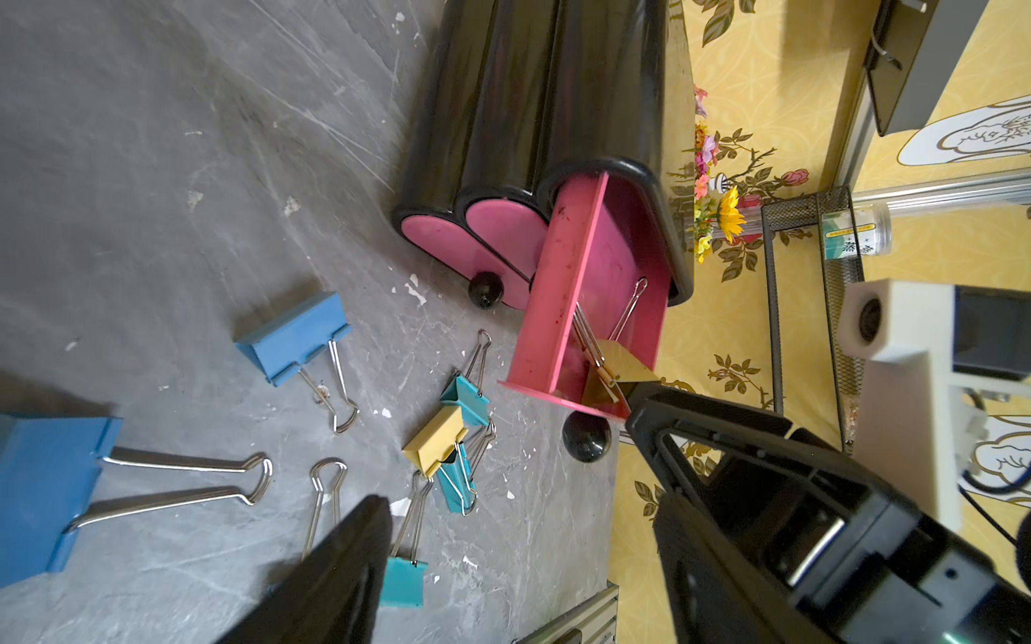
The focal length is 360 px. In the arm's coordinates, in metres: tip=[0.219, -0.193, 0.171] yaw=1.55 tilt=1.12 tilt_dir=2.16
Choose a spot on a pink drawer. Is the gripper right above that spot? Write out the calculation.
Pink drawer: at (581, 242)
Spot straight below the gripper: (235, 434)
Gap right in the picture ~ 0.075 m
Gap up in the picture ~ 0.086 m
Picture right, in the arm's axes = (cos(yaw), sin(yaw)) = (cos(1.55), sin(1.55)) = (0.021, 1.000)
Picture up, in the arm's axes = (-sin(yaw), cos(yaw)) = (-1.000, 0.021)
Move = gap right * picture right + gap up * picture up = 0.075 * (0.021, 1.000) + 0.086 * (-1.000, 0.021) = (-0.084, 0.077) m
New position = tip + move = (0.219, -0.193) + (-0.084, 0.077) = (0.135, -0.116) m
Length of the move = sqrt((-0.084)**2 + 0.077**2) = 0.114 m
Lined up (within 0.02 m)? 0.114 >= 0.02, so no
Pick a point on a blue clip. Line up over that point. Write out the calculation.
Blue clip: at (463, 394)
Spot straight below the gripper: (235, 434)
Gap right in the picture ~ 0.158 m
Gap up in the picture ~ -0.001 m
Picture right, in the arm's axes = (cos(yaw), sin(yaw)) = (cos(1.55), sin(1.55)) = (0.021, 1.000)
Picture up, in the arm's axes = (-sin(yaw), cos(yaw)) = (-1.000, 0.021)
Move = gap right * picture right + gap up * picture up = 0.158 * (0.021, 1.000) + (-0.001) * (-1.000, 0.021) = (0.004, 0.158) m
New position = tip + move = (0.219, -0.193) + (0.004, 0.158) = (0.223, -0.035) m
Length of the move = sqrt(0.004**2 + 0.158**2) = 0.158 m
Lined up to begin with (within 0.02 m)? 0.158 >= 0.02, so no
